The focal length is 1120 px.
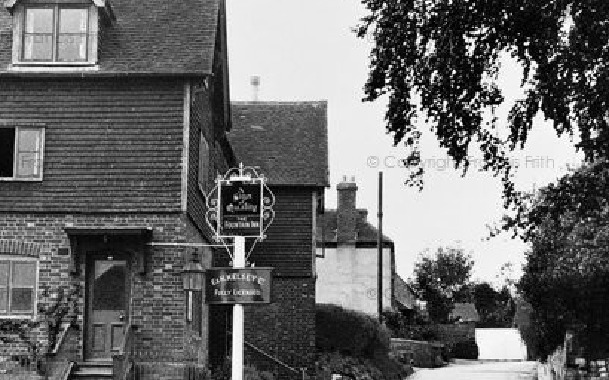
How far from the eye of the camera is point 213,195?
24.1 metres

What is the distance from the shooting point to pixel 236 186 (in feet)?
74.0

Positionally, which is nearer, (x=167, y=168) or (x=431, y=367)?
(x=167, y=168)

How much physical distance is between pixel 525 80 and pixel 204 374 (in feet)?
40.5

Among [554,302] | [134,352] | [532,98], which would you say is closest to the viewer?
[532,98]

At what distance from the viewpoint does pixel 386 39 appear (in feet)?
50.8

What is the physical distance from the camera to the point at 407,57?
50.8ft

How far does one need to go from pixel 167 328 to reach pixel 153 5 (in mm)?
7768

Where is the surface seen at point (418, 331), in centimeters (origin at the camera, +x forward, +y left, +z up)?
(6483, -649, -811)

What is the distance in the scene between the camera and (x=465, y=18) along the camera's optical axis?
14.9 metres

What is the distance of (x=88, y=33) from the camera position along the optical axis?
80.7ft

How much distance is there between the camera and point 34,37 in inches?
964

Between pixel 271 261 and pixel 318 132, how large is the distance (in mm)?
5289

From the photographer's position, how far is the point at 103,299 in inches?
942

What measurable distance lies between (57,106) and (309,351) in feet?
46.7

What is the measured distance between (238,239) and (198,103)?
187 inches

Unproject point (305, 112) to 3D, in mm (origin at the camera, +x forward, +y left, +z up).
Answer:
(40001, -26, 2779)

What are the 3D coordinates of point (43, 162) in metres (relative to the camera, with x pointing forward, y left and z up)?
(24.11, 5.64, 0.59)

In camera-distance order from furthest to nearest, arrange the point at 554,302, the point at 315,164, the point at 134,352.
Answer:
1. the point at 315,164
2. the point at 554,302
3. the point at 134,352

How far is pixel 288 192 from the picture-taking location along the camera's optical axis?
36614mm

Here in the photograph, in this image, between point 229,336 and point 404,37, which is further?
point 229,336

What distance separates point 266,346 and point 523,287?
907 centimetres
